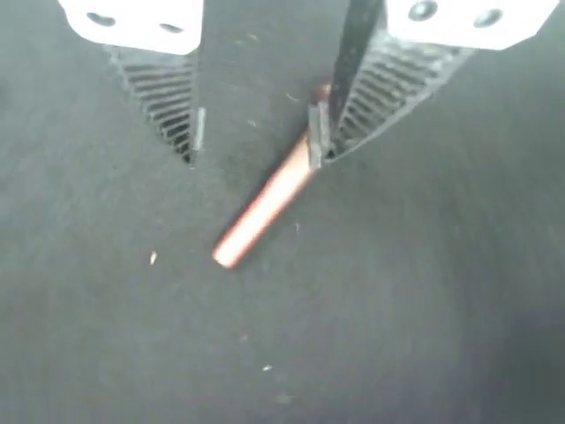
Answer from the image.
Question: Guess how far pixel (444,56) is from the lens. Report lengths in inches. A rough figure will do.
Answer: I'd say 3 inches.

